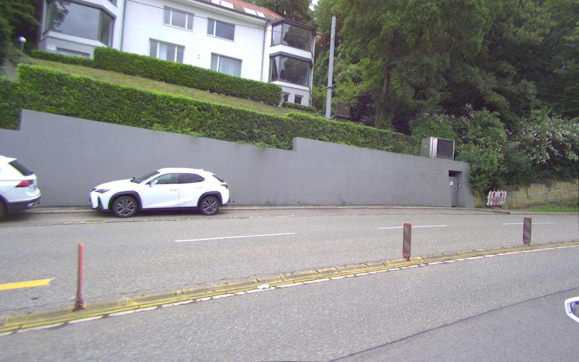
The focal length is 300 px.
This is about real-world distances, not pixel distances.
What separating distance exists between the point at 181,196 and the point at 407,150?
14.2 metres

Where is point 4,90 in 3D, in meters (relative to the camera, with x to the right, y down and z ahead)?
(-9.72, -3.02, 10.05)

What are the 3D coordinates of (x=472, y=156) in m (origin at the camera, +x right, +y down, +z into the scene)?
(11.54, -1.61, 18.94)

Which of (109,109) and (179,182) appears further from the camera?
(109,109)

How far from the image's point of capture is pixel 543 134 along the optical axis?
20.1 m

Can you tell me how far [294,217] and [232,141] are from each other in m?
5.06

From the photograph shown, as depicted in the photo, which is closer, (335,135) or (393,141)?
(335,135)

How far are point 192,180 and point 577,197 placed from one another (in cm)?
2376

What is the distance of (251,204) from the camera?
12853mm

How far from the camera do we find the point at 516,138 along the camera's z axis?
2114 cm

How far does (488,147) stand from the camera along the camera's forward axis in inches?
787

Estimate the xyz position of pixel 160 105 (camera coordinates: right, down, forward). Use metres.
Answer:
(-5.56, -3.16, 12.57)

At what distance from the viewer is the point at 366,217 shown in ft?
37.3

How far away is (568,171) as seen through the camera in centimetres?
2166

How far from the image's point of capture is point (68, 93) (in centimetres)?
1096

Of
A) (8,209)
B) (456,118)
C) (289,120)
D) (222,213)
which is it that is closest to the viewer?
(8,209)

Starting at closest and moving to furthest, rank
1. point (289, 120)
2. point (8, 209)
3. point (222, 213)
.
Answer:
point (8, 209)
point (222, 213)
point (289, 120)

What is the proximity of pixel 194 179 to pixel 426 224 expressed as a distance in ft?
26.5

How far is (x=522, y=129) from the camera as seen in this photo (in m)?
21.0

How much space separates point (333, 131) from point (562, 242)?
35.4 feet

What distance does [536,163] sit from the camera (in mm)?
20960

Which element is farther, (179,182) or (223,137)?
(223,137)

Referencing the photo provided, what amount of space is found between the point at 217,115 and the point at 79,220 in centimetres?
721
